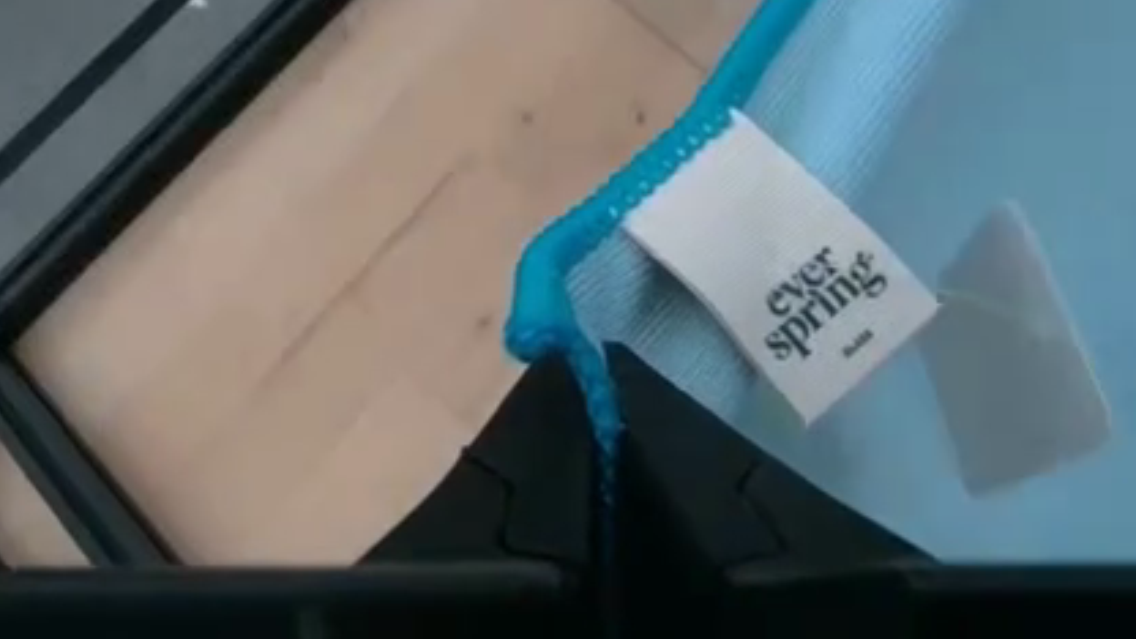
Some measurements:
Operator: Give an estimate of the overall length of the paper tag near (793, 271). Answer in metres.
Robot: From one end to the other, the paper tag near (793, 271) is roughly 0.035 meters.
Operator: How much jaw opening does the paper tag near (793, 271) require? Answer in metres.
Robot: The paper tag near (793, 271) is approximately 0.022 meters in width.
